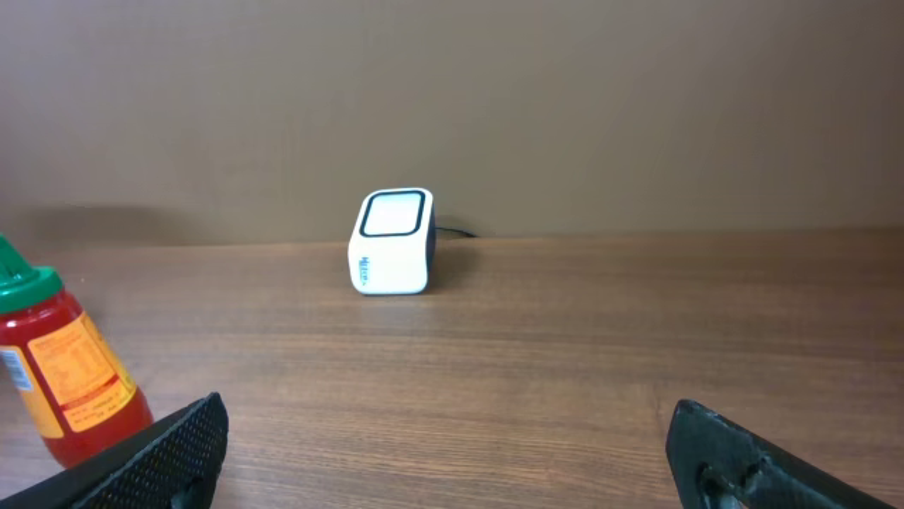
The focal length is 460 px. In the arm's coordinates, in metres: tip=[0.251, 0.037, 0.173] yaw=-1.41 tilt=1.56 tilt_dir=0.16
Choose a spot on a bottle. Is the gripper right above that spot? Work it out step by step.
Bottle: at (82, 398)
Where the gripper would land: below the image
Offset right in the image ~ -0.256 m
Offset up in the image ~ 0.158 m
Image right, in the arm's axes = (cos(yaw), sin(yaw)) = (cos(-1.41), sin(-1.41)) = (0.160, -0.987)
Image up, in the arm's axes = (-sin(yaw), cos(yaw)) = (0.987, 0.160)
Move = offset right * image right + offset up * image up = -0.256 * (0.160, -0.987) + 0.158 * (0.987, 0.160) = (0.115, 0.278) m
New position = tip + move = (0.251, 0.037) + (0.115, 0.278) = (0.366, 0.315) m
Length of the move = sqrt(0.115**2 + 0.278**2) = 0.301 m
Lined up (within 0.02 m)? 0.301 >= 0.02, so no
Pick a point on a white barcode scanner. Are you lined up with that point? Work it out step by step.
White barcode scanner: at (393, 235)
Where the gripper would land: below the image
Offset right in the image ~ -0.076 m
Offset up in the image ~ 0.403 m
Image right, in the arm's axes = (cos(yaw), sin(yaw)) = (cos(-1.41), sin(-1.41)) = (0.160, -0.987)
Image up, in the arm's axes = (-sin(yaw), cos(yaw)) = (0.987, 0.160)
Move = offset right * image right + offset up * image up = -0.076 * (0.160, -0.987) + 0.403 * (0.987, 0.160) = (0.386, 0.139) m
New position = tip + move = (0.251, 0.037) + (0.386, 0.139) = (0.637, 0.176) m
Length of the move = sqrt(0.386**2 + 0.139**2) = 0.410 m
Lined up (within 0.02 m)? 0.410 >= 0.02, so no
